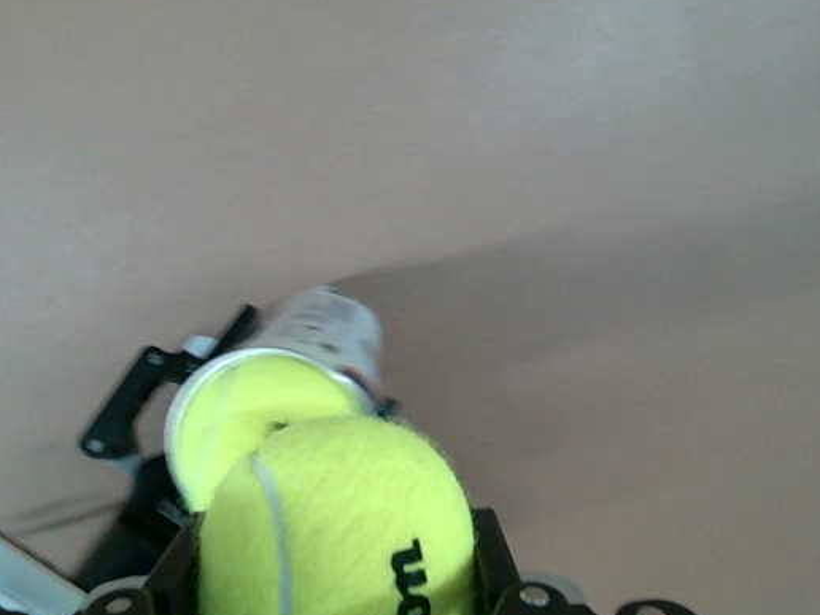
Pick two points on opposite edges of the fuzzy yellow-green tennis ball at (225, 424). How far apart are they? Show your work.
Actual size ≈ 7.0 cm
Endpoints: (169, 460), (316, 369)
Size in the image = √((316 - 169)² + (460 - 369)²) = 173 px
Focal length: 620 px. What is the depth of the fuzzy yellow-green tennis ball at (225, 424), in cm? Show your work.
Distance from the camera = focal length · actual size / size in the image = 620 · 7.0 / 173 = 25.1 cm
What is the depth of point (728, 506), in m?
0.445
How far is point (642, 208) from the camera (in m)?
0.401
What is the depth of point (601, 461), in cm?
44.1
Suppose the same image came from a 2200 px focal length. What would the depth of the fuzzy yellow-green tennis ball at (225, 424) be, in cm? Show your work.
Distance from the camera = focal length · actual size / size in the image = 2200 · 7.0 / 173 = 89.0 cm
